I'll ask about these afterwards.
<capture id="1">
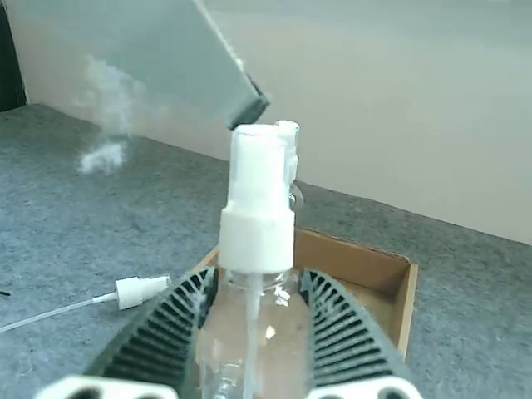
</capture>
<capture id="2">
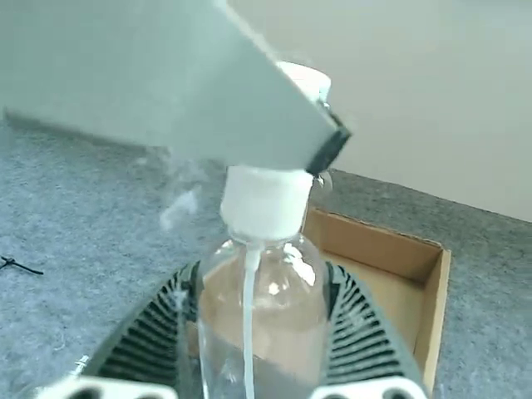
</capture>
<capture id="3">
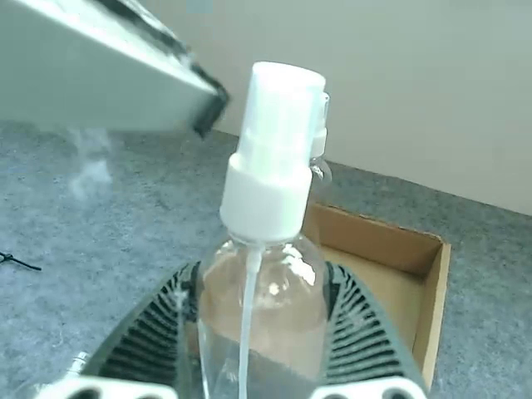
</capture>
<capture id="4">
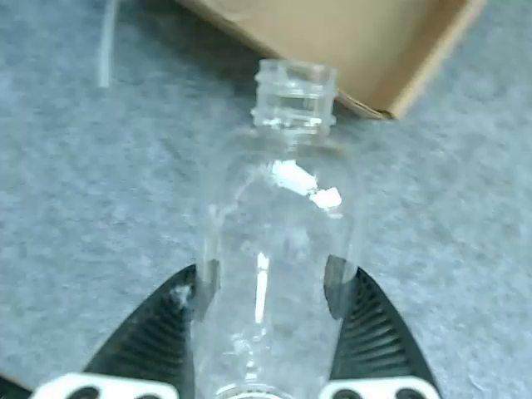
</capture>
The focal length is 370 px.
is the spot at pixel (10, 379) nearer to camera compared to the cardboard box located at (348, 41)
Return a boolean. false
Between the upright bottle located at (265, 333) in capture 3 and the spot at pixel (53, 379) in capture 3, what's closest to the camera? the upright bottle located at (265, 333) in capture 3
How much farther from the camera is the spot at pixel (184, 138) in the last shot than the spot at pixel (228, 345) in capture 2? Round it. 4 inches
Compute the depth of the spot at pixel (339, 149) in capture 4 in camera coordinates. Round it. ~9 inches
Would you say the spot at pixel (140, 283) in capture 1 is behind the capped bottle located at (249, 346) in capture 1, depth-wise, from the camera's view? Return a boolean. true
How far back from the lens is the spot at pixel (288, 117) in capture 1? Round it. ~19 inches
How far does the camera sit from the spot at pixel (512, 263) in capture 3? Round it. ~13 inches
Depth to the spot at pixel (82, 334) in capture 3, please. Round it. ~10 inches
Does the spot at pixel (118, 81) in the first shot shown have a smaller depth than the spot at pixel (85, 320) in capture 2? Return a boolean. false
